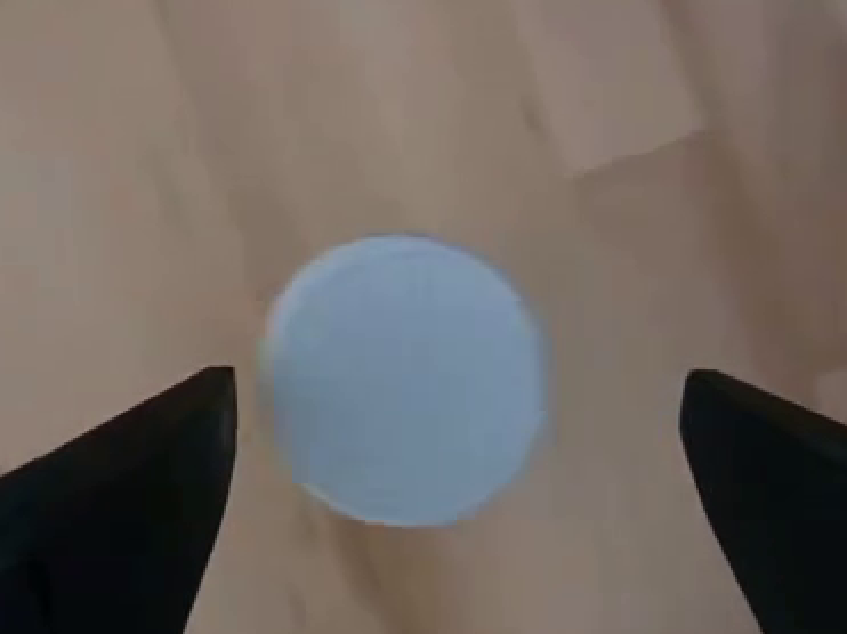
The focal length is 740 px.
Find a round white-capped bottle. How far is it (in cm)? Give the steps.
Pixel: (407, 381)
Edge pixels: (404, 236), (404, 525)
Size in the image = 525 - 236 = 289 px
Physical size ≈ 4.3 cm
Depth = focal length × physical size / size in the image = 740 × 4.3 / 289 = 11.0 cm
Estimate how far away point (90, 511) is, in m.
0.064
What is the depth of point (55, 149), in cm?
19.7
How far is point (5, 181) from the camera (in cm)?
19.6
